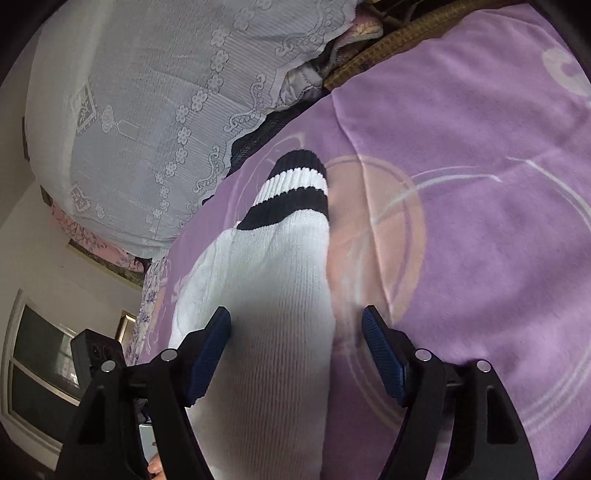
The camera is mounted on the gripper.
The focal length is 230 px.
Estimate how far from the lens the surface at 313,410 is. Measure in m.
0.089 metres

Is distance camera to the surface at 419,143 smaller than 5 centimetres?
No

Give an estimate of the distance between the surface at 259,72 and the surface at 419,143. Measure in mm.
376 millimetres

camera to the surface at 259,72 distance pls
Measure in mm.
329 millimetres

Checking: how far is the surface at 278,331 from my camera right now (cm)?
10.7 centimetres

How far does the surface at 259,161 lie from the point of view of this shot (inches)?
13.4 inches

